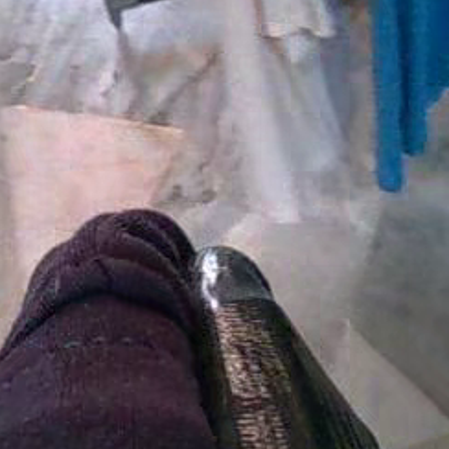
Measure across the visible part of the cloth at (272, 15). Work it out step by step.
Physical size: about 8.5 cm
Opposite edges: (221, 21), (327, 9)
Apparent size = sqrt((327 - 221)^2 + (21 - 9)^2) = 107 px
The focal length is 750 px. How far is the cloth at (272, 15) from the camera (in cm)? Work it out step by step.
Depth = focal length * physical size / apparent size = 750 * 8.5 / 107 = 59.6 cm
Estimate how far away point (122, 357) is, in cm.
6.8
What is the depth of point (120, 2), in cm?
128.8
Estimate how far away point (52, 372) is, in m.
0.067
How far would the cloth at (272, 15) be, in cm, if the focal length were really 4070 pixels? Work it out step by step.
Depth = focal length * physical size / apparent size = 4070 * 8.5 / 107 = 323.3 cm
